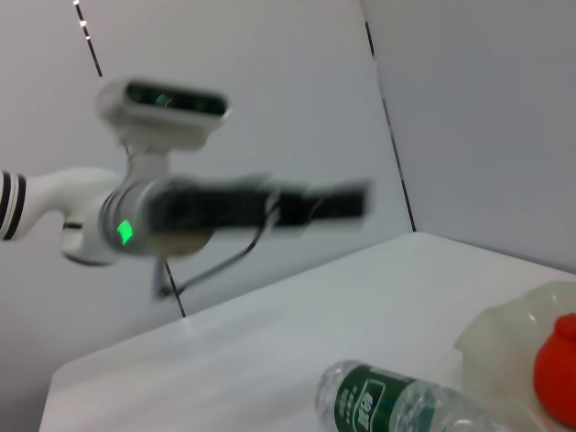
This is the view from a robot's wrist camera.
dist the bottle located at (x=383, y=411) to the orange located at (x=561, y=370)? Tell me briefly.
The distance is about 128 millimeters.
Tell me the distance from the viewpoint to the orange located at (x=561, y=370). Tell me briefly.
It's roughly 387 millimeters from the lens.
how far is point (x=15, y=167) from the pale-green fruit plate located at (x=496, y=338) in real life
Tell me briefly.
The distance is about 621 millimeters.
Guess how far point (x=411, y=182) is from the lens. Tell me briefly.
The depth is 891 millimeters.
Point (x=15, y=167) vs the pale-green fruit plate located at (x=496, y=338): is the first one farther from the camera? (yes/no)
Yes
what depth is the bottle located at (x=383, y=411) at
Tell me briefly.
Its depth is about 383 millimeters.
